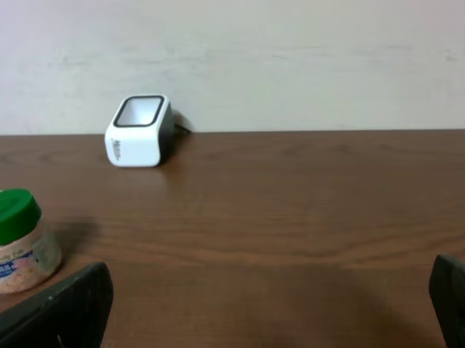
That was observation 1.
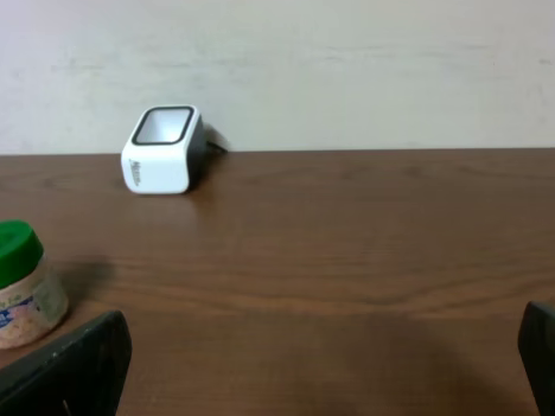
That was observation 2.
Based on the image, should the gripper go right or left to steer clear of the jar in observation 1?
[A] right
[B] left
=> [A] right
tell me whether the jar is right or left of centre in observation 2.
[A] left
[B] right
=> [A] left
